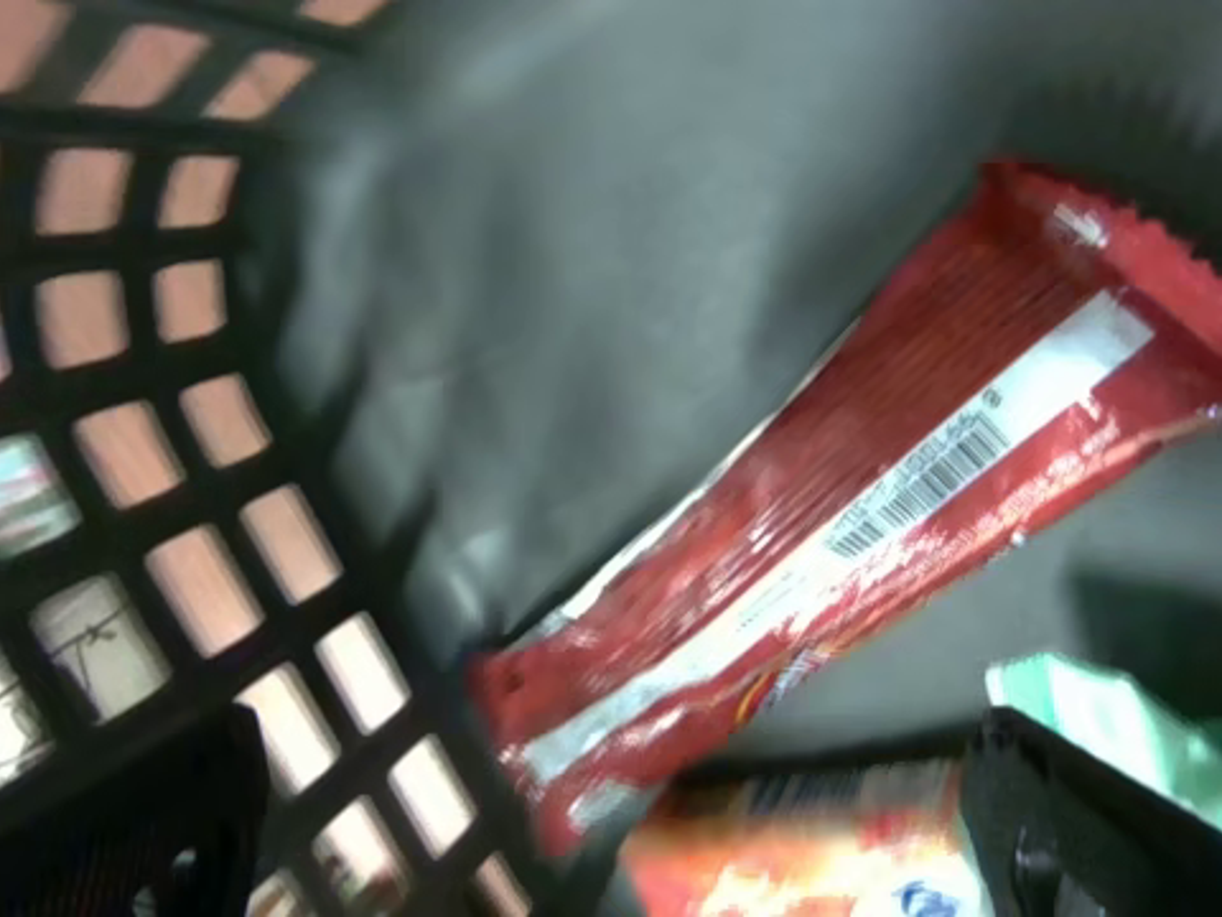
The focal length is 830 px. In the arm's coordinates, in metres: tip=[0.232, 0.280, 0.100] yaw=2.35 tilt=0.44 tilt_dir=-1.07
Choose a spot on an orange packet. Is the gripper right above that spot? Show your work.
Orange packet: at (813, 854)
Spot straight below the gripper: (731, 570)
Gap right in the image ≈ 0.017 m
Gap up in the image ≈ -0.058 m
Image right, in the arm's axes = (cos(yaw), sin(yaw)) = (cos(2.35), sin(2.35)) = (-0.703, 0.711)
Image up, in the arm's axes = (-sin(yaw), cos(yaw)) = (-0.711, -0.703)
Move = gap right × image right + gap up × image up = 0.017 × (-0.703, 0.711) + (-0.058) × (-0.711, -0.703) = (0.029, 0.053) m
New position = tip + move = (0.232, 0.280) + (0.029, 0.053) = (0.261, 0.333) m
Distance to move = √(0.029² + 0.053²) = 0.060 m
Lined up (within 0.02 m)? 0.060 ≥ 0.02, so no
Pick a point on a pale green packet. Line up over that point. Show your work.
Pale green packet: at (1218, 739)
Spot straight below the gripper: (731, 570)
Gap right in the image ≈ 0.075 m
Gap up in the image ≈ -0.018 m
Image right, in the arm's axes = (cos(yaw), sin(yaw)) = (cos(2.35), sin(2.35)) = (-0.703, 0.711)
Image up, in the arm's axes = (-sin(yaw), cos(yaw)) = (-0.711, -0.703)
Move = gap right × image right + gap up × image up = 0.075 × (-0.703, 0.711) + (-0.018) × (-0.711, -0.703) = (-0.040, 0.066) m
New position = tip + move = (0.232, 0.280) + (-0.040, 0.066) = (0.192, 0.346) m
Distance to move = √((-0.040)² + 0.066²) = 0.077 m
Already lined up (within 0.02 m)? 0.077 ≥ 0.02, so no
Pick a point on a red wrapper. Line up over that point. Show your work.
Red wrapper: at (910, 485)
Spot straight below the gripper: (731, 570)
Gap right in the image ≈ 0.025 m
Gap up in the image ≈ 0.019 m
Image right, in the arm's axes = (cos(yaw), sin(yaw)) = (cos(2.35), sin(2.35)) = (-0.703, 0.711)
Image up, in the arm's axes = (-sin(yaw), cos(yaw)) = (-0.711, -0.703)
Move = gap right × image right + gap up × image up = 0.025 × (-0.703, 0.711) + 0.019 × (-0.711, -0.703) = (-0.031, 0.004) m
New position = tip + move = (0.232, 0.280) + (-0.031, 0.004) = (0.201, 0.284) m
Distance to move = √((-0.031)² + 0.004²) = 0.031 m
Already lined up (within 0.02 m)? 0.031 ≥ 0.02, so no
